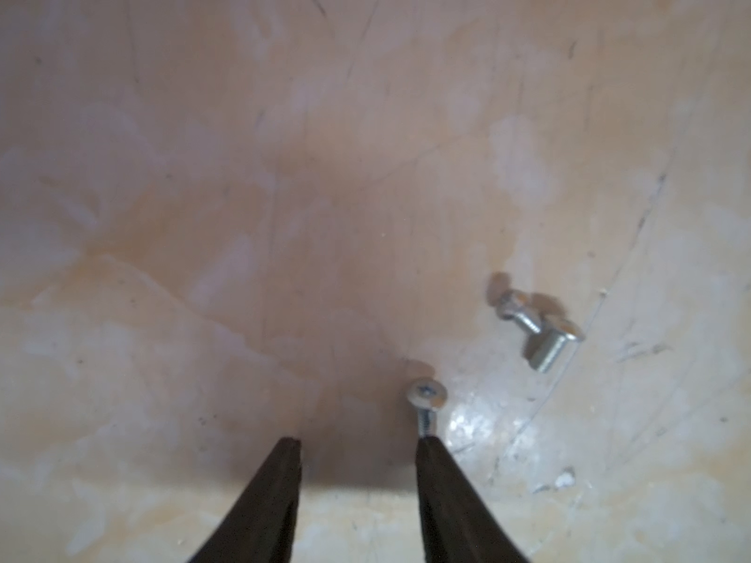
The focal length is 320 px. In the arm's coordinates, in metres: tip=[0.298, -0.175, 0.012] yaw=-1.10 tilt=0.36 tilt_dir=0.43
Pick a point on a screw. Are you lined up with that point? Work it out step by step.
Screw: at (561, 329)
Where the gripper would land: (355, 446)
Offset right in the picture ≈ 0.058 m
Offset up in the picture ≈ 0.037 m
Picture right, in the arm's axes = (cos(yaw), sin(yaw)) = (cos(-1.10), sin(-1.10)) = (0.454, -0.891)
Picture up, in the arm's axes = (-sin(yaw), cos(yaw)) = (0.891, 0.454)
Move = offset right * picture right + offset up * picture up = 0.058 * (0.454, -0.891) + 0.037 * (0.891, 0.454) = (0.059, -0.035) m
Goal = tip + move = (0.298, -0.175) + (0.059, -0.035) = (0.357, -0.210) m
Distance to move = sqrt(0.059^2 + (-0.035)^2) = 0.069 m
Lined up (within 0.02 m)? 0.069 >= 0.02, so no
